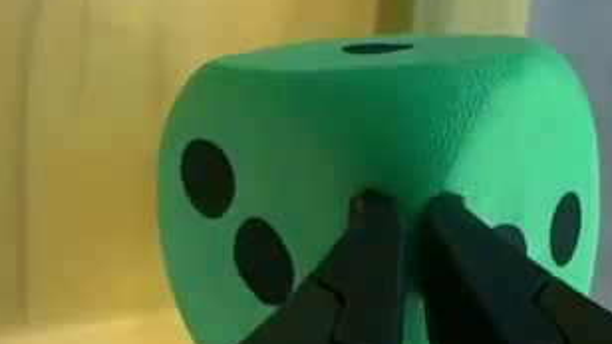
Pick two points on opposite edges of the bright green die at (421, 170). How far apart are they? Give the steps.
Real size ≈ 9.8 cm
Endpoints: (160, 218), (594, 140)
Size in the image = sqrt((594 - 160)^2 + (218 - 140)^2) = 441 px
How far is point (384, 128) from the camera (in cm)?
11.0
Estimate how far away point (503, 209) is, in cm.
11.9
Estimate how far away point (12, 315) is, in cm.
18.5
